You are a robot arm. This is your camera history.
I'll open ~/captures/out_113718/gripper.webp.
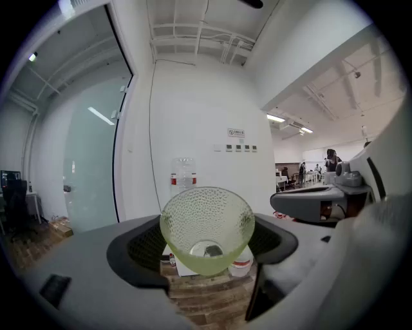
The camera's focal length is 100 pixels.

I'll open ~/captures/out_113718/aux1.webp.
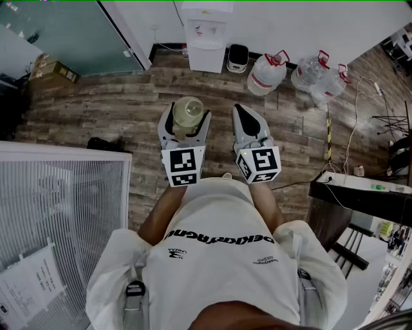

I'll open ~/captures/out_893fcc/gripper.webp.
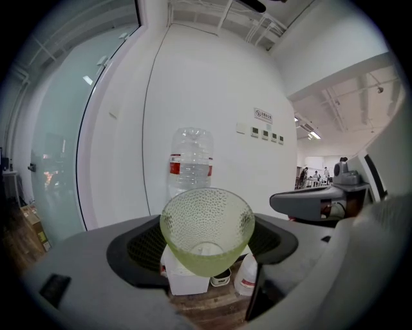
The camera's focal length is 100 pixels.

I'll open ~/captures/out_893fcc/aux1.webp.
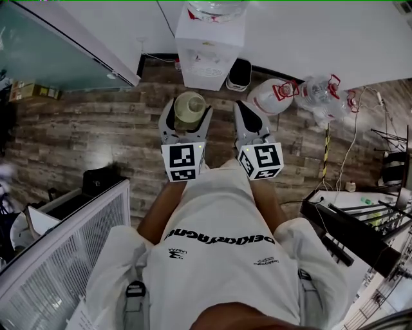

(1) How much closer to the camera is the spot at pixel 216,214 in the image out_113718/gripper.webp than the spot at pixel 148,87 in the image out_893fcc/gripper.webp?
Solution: 49cm
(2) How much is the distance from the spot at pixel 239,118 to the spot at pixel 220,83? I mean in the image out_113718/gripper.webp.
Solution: Around 71cm
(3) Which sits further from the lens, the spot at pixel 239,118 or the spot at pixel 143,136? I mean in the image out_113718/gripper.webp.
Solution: The spot at pixel 239,118
